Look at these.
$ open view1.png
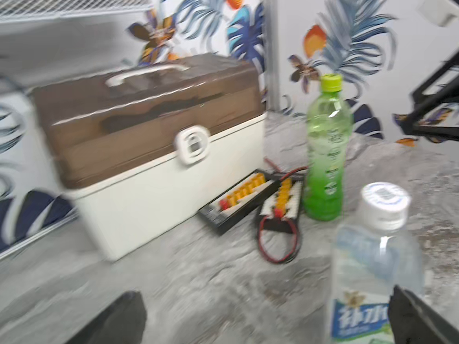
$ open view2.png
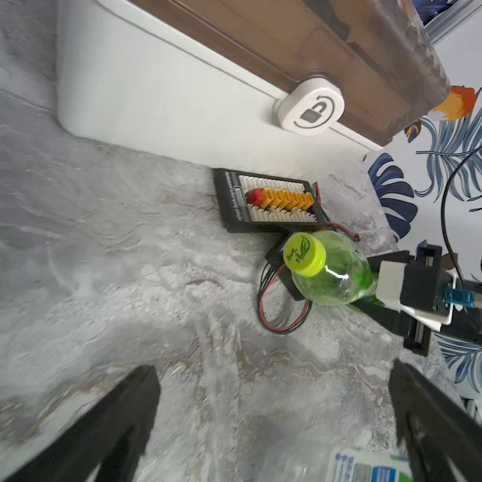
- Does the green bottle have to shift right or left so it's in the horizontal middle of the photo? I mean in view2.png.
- Left
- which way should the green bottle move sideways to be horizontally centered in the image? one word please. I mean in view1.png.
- Left
